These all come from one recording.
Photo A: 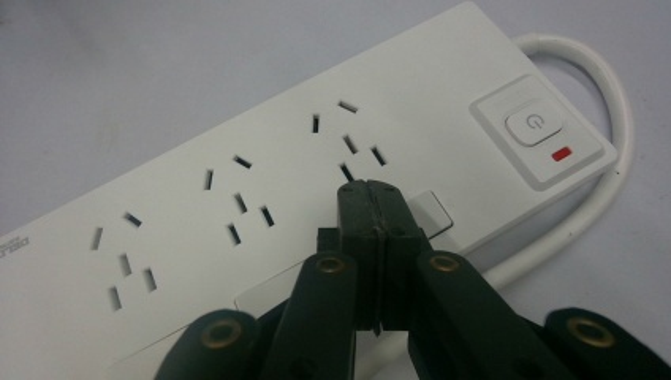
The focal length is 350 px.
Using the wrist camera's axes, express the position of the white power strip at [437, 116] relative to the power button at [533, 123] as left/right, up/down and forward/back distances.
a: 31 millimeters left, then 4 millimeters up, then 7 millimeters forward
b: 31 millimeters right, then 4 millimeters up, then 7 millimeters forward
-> a
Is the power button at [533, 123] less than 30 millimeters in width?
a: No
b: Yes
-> b
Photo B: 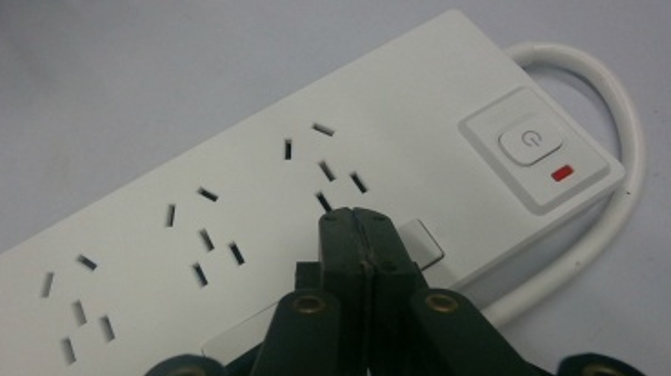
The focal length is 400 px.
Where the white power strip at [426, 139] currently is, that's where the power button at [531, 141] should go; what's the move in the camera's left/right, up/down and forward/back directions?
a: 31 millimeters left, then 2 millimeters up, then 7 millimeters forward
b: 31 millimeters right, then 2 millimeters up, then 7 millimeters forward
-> a
